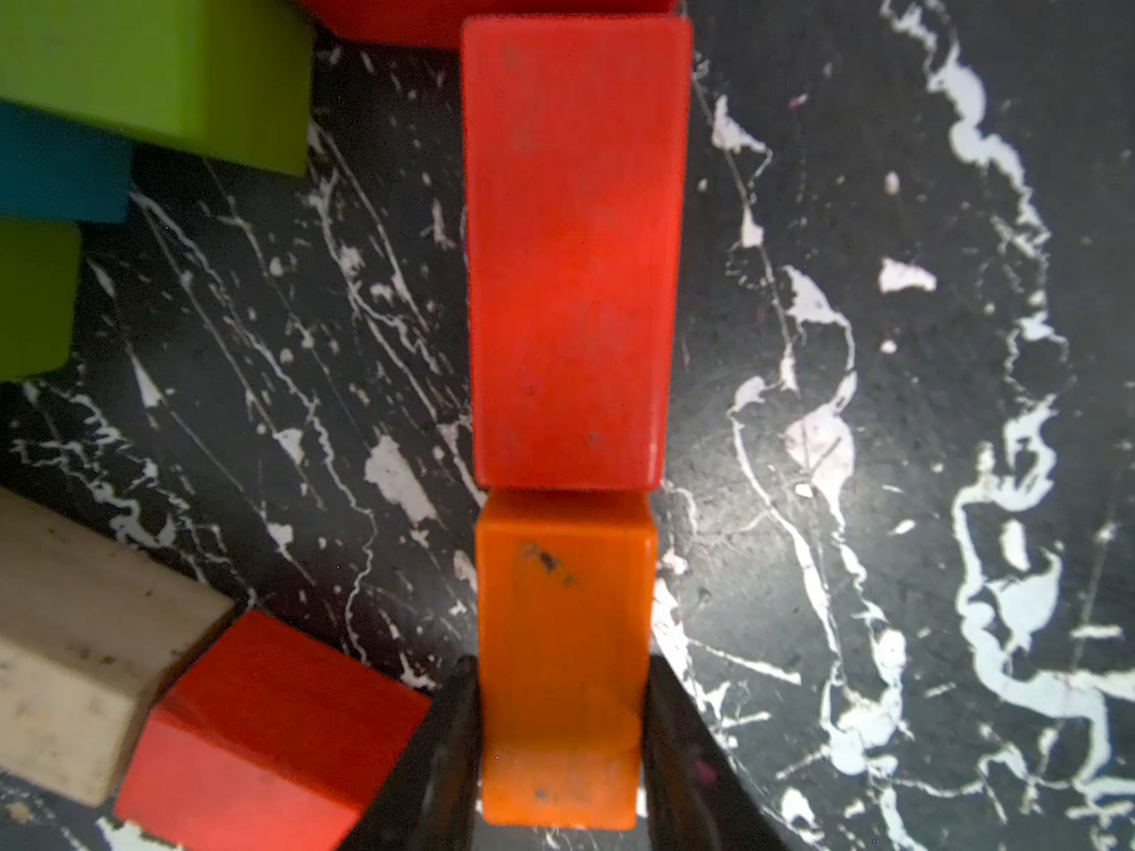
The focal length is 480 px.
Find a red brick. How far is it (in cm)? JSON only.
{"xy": [573, 249], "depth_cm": 6.5}
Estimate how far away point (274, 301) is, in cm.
9.7
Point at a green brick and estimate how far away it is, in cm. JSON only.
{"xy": [142, 70], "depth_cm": 6.1}
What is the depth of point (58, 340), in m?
0.097
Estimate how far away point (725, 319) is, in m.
0.095
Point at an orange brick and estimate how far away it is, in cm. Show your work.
Location: (566, 622)
Endpoints: (480, 657), (649, 661)
Size in the image = √((649 − 480)² + (661 − 657)²) = 169 px
Real size ≈ 2.8 cm
Distance = focal length × real size ÷ size in the image = 480 × 2.8 ÷ 169 = 8.0 cm
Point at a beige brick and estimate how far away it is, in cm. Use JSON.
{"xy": [24, 630], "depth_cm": 9.0}
